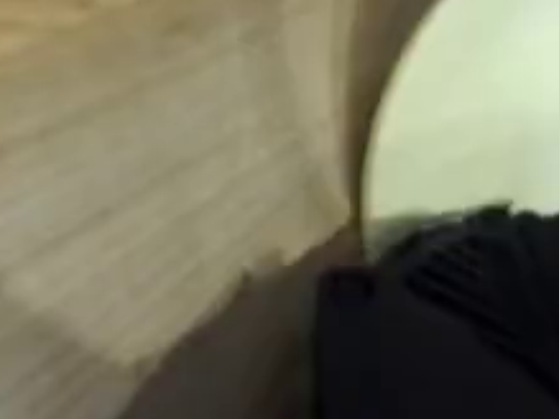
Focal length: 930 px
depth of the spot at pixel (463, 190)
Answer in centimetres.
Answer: About 19.9 cm
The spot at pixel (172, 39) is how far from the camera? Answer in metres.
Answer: About 0.138 m
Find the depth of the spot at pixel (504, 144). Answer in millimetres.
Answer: About 200 mm
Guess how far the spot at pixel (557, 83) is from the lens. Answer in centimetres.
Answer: About 20.1 cm
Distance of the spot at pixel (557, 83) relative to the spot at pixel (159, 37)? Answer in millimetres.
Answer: About 101 mm
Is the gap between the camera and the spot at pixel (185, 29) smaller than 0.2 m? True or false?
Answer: True
